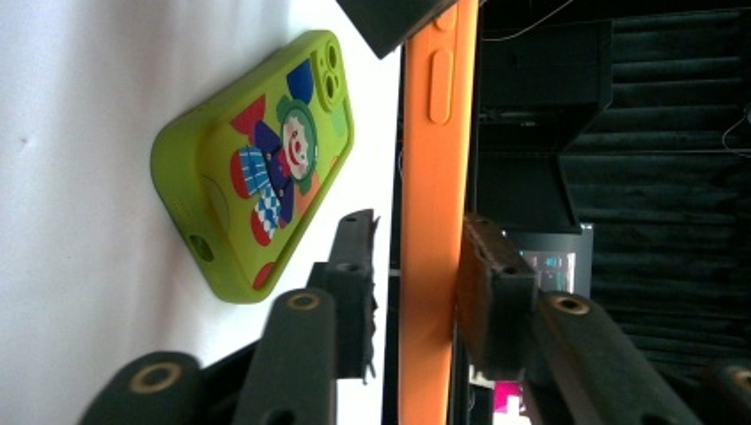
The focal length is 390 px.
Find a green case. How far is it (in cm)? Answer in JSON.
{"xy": [248, 154], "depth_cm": 14.3}
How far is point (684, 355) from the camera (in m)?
1.930
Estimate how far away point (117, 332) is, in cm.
10.5
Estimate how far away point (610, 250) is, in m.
1.958
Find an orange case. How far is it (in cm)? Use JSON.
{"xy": [440, 75], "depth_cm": 8.1}
